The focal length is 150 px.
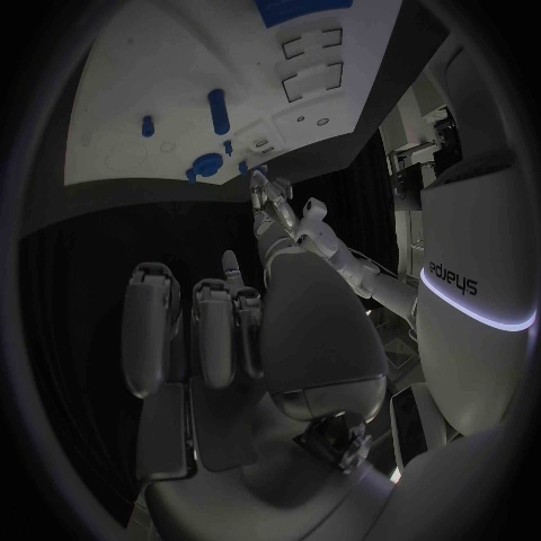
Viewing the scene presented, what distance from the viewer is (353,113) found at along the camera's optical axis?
0.191 meters

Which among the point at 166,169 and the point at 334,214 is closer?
the point at 166,169

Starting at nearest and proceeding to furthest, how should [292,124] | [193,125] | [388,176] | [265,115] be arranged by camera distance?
1. [193,125]
2. [265,115]
3. [292,124]
4. [388,176]

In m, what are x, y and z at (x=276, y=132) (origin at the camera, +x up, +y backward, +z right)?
(0.195, -0.229, 0.019)

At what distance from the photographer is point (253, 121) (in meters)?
0.185

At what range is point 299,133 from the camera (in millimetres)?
248

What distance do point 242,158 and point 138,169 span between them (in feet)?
0.697

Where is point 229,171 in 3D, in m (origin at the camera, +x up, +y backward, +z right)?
(0.200, -0.354, -0.093)

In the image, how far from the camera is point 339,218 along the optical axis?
1309 millimetres

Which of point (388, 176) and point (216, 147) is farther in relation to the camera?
point (388, 176)

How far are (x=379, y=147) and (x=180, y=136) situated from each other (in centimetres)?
188.6

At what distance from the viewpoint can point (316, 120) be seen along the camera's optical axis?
0.671 feet

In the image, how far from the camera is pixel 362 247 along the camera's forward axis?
1.316 metres

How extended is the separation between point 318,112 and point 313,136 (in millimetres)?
95

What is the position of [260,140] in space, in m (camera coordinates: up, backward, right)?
(0.192, -0.244, -0.009)

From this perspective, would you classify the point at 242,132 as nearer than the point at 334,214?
Yes

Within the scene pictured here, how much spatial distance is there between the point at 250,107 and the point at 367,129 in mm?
304

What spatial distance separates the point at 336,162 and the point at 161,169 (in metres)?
0.581

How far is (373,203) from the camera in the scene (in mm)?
1265

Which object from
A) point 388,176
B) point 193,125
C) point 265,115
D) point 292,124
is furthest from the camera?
point 388,176

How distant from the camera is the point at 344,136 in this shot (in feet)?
0.976

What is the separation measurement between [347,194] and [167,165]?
1.523 meters

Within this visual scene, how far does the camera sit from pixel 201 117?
13.4 cm
